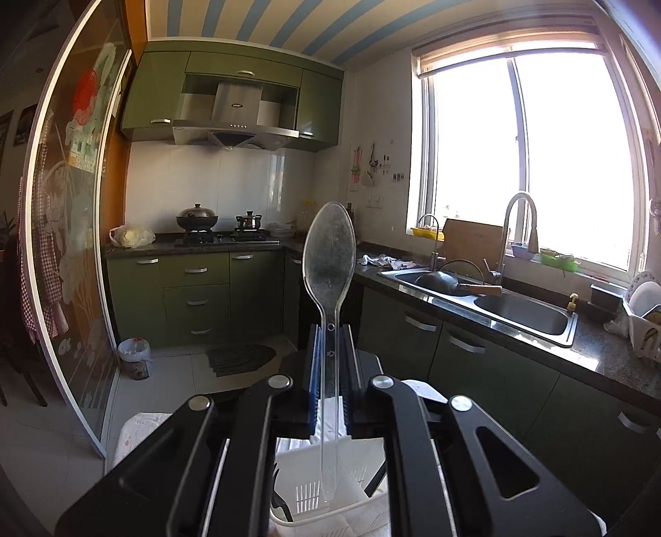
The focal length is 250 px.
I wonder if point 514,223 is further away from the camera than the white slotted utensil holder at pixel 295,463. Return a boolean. true
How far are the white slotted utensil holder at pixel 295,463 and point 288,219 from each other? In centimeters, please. around 233.7cm
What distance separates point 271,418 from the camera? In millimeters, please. around 63mm
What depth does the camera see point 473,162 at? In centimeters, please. around 120.5cm
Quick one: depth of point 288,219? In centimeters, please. around 237.6cm
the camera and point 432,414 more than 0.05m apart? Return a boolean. true
